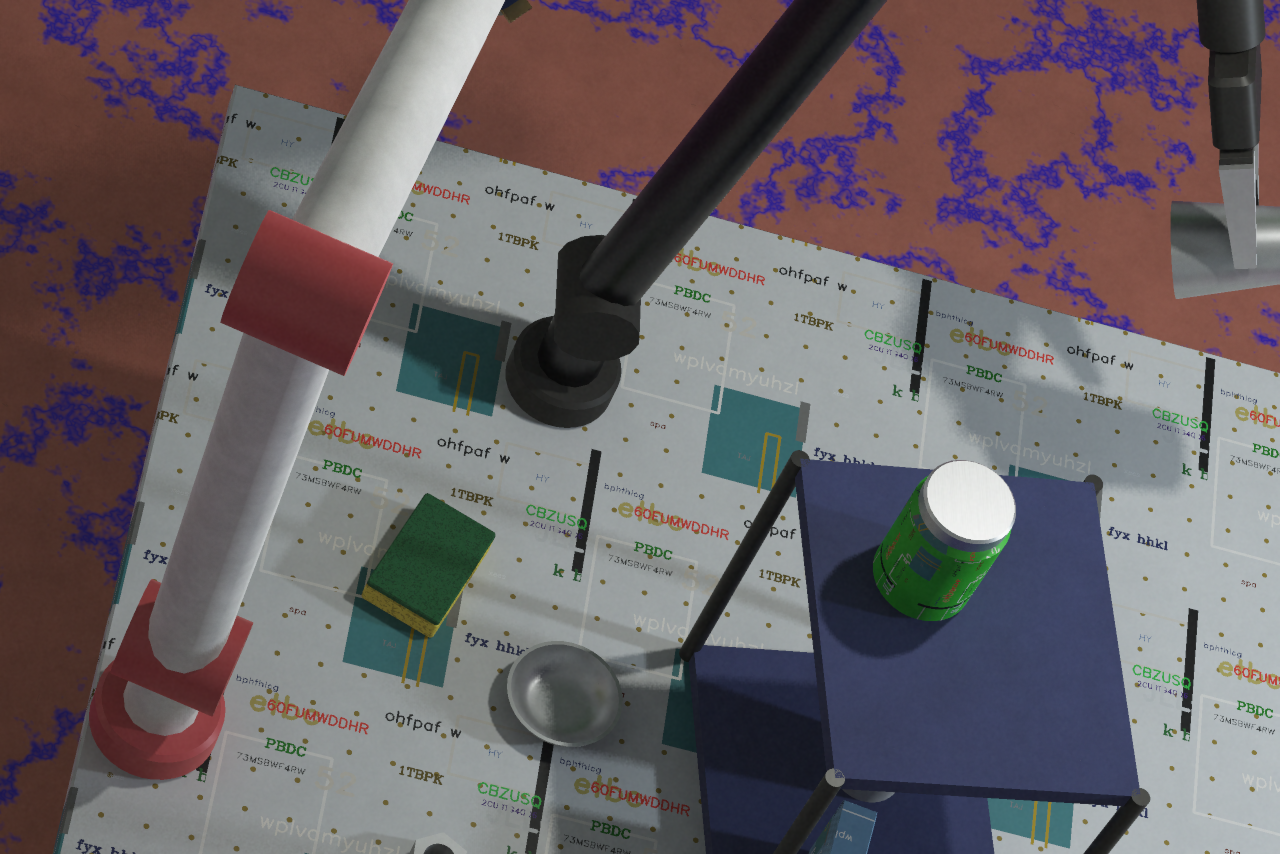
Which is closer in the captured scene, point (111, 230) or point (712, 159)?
point (712, 159)

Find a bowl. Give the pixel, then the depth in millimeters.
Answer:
(564, 694), 3330 millimeters

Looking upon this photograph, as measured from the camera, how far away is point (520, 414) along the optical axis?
345.9 centimetres

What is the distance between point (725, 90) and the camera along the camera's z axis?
3168 mm

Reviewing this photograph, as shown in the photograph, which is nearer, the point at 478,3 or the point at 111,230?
the point at 478,3

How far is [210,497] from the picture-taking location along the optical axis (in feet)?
9.273

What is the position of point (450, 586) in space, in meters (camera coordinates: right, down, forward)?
(-0.143, 0.120, 3.327)

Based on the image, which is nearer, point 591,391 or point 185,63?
point 591,391

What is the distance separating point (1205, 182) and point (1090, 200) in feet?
0.461

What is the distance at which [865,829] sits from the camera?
3225 millimetres

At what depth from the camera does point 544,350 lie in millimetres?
3434

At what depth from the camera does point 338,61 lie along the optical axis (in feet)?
14.519

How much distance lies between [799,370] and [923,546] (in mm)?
542

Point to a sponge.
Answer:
(428, 565)

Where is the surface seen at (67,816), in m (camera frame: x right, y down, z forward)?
(-0.411, 0.280, 3.168)

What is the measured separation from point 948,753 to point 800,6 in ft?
1.734

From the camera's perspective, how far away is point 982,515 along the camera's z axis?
3027 mm

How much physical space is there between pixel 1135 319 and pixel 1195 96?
316mm

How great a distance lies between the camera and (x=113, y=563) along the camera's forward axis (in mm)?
4049
